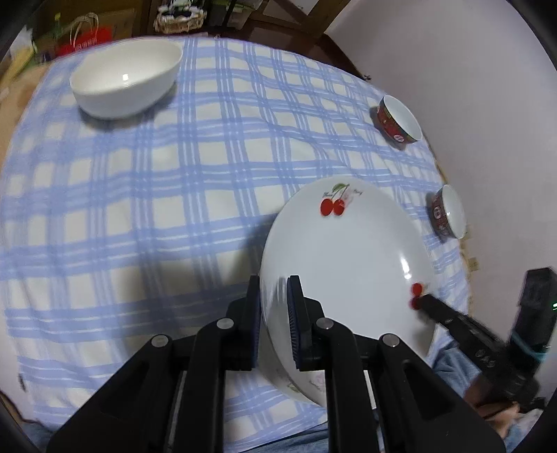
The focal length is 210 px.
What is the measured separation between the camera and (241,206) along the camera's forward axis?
0.202m

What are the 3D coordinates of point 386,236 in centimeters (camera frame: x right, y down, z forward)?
(10.3, 0.8, 18.1)

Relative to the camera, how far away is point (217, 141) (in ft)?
0.683

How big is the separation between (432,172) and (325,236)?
455 millimetres

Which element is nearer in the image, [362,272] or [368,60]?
[362,272]

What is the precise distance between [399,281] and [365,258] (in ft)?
0.160

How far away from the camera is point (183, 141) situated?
0.642 ft

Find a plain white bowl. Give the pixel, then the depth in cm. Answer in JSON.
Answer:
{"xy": [125, 80], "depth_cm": 17.3}

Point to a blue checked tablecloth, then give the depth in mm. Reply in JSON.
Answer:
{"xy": [173, 208], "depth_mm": 176}

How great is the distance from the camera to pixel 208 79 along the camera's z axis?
22.9cm

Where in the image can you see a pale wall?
[452,52]

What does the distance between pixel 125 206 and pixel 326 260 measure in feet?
0.578

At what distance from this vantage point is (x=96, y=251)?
13.6cm

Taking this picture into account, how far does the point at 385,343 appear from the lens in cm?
6.3

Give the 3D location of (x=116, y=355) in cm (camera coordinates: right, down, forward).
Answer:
(-13.5, 10.9, 11.9)

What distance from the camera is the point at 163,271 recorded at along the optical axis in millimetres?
158

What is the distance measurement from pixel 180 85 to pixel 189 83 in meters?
0.012

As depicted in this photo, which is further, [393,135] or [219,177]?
[393,135]

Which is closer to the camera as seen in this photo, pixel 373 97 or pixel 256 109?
pixel 256 109

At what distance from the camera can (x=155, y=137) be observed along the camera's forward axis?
18.6cm
